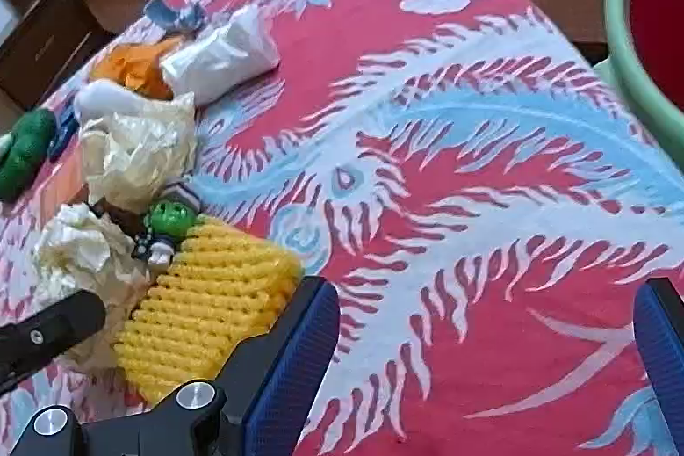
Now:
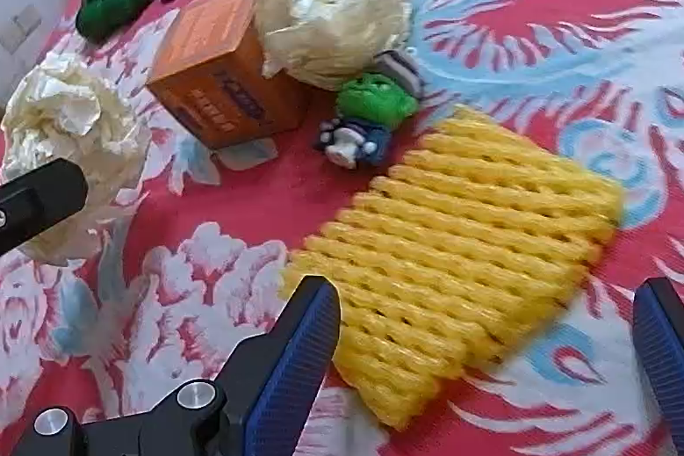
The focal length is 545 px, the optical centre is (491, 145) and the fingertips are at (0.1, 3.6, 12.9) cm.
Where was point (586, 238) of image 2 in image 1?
[266, 292]
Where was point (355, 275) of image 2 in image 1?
[148, 341]
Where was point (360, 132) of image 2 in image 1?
[167, 244]
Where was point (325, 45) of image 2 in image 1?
[123, 187]
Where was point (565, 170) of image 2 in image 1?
[259, 247]
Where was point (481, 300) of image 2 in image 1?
[210, 344]
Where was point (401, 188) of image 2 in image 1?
[172, 280]
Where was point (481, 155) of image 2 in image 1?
[212, 248]
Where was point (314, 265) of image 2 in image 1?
[128, 341]
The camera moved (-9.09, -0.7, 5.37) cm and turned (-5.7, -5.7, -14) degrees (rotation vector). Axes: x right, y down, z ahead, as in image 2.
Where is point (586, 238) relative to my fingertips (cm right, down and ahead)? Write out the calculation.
Same point in image 1: (266, 292)
Lens distortion: too large to triangulate
Estimated depth: about 13.0 cm
Right of the camera = (x - centre x) * depth / focal length = (586 - 491) * 13.0 / 545 = 2.3 cm
Down from the camera = (y - centre y) * depth / focal length = (238 - 145) * 13.0 / 545 = 2.2 cm
From the fingertips = (right, down, depth) - fingertips = (2.3, 2.2, 13.0) - (0.1, 3.6, 12.9) = (2.2, -1.4, 0.1) cm
Between the fingers? maybe
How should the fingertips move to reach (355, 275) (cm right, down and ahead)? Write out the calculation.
Same point in image 1: (148, 341)
Lens distortion: too large to triangulate
Estimated depth: about 13.3 cm
Right of the camera: about -3.5 cm
Down from the camera: about 3.3 cm
From the fingertips = (right, down, depth) - fingertips = (-3.5, 3.3, 13.3) - (0.1, 3.6, 12.9) = (-3.6, -0.3, 0.4) cm
Between the fingers? maybe
